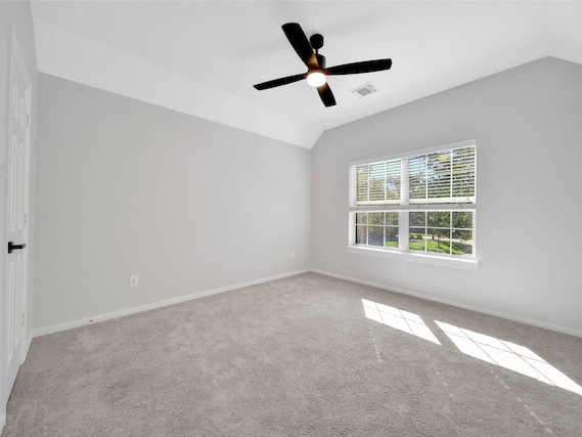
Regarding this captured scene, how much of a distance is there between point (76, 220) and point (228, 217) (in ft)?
5.55

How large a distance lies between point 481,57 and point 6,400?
15.1 feet

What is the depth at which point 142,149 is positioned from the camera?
2.99 m

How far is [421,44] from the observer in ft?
7.40

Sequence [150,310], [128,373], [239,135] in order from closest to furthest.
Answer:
[128,373], [150,310], [239,135]

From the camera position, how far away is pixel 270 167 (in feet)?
14.1

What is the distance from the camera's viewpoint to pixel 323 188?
185 inches

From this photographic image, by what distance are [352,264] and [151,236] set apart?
2989 mm

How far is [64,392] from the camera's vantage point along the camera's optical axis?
5.48ft

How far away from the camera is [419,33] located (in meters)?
2.13

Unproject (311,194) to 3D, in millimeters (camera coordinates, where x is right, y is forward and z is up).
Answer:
(434, 4937, 469)

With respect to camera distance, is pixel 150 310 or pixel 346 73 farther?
pixel 150 310

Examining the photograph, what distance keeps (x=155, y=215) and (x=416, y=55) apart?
3374 mm

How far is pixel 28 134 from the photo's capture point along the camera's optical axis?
6.95ft

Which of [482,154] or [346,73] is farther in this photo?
[482,154]

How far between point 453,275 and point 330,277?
197 centimetres

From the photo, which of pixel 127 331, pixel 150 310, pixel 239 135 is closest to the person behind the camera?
pixel 127 331

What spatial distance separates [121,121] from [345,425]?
11.4ft

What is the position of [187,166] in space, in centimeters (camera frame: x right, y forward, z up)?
(-134, 334, 69)

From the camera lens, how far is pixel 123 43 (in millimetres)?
2433

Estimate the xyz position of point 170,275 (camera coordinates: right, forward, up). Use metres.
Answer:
(-1.50, 3.20, -0.72)

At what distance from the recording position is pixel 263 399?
1.56 metres

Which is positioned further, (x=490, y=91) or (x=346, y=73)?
(x=490, y=91)
